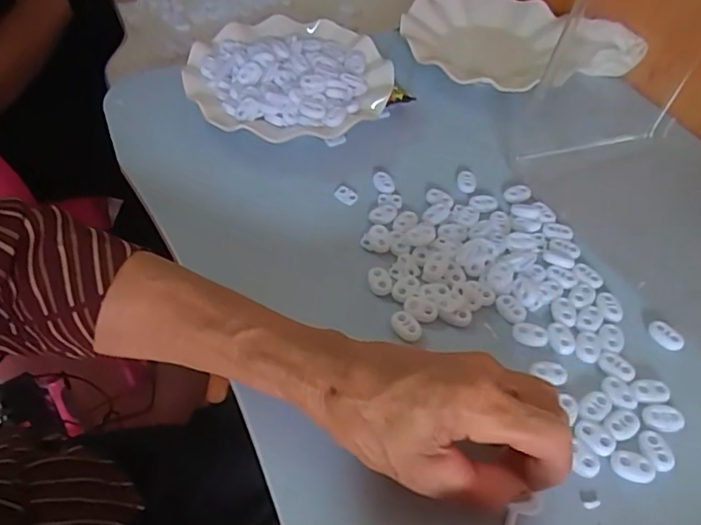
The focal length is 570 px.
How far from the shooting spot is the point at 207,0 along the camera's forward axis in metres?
0.828

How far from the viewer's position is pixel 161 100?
19.38 inches

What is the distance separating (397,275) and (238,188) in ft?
0.470

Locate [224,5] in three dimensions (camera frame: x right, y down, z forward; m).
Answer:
(-0.182, -0.371, 0.815)

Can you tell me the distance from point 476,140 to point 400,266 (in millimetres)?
172

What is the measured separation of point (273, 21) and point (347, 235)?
0.267 metres

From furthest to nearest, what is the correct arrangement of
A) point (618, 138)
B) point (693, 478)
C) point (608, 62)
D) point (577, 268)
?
1. point (608, 62)
2. point (618, 138)
3. point (577, 268)
4. point (693, 478)

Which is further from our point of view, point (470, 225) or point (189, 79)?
point (189, 79)

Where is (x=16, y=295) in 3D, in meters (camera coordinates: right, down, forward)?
(-0.190, 0.019, 0.319)

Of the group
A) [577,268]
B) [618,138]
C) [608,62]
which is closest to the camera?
[577,268]

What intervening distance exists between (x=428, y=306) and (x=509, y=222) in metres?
0.107

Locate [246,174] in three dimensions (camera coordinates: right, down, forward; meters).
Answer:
(-0.082, -0.069, 0.444)

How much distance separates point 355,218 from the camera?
429mm

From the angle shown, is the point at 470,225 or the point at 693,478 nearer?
the point at 693,478

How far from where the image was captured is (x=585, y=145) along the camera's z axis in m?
0.471

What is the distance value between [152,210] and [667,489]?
1.229 feet

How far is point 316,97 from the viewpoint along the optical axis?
48.5 centimetres

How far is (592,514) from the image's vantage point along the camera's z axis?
0.289m

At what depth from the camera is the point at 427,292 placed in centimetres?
37.7

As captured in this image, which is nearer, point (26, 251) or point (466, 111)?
point (26, 251)

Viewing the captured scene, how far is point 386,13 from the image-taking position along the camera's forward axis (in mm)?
1056

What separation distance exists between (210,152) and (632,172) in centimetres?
35.1

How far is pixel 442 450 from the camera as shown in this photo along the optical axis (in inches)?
9.97
